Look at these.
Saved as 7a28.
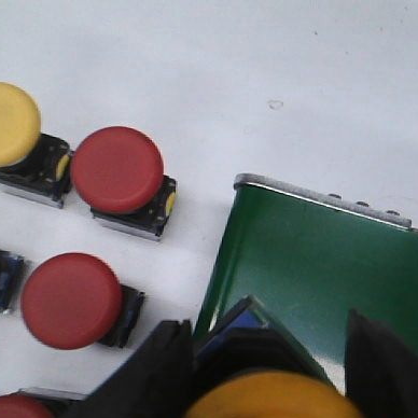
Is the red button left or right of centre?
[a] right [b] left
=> b
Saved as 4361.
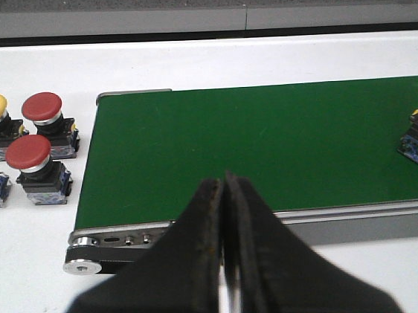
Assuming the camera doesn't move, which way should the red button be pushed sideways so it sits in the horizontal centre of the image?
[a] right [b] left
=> a
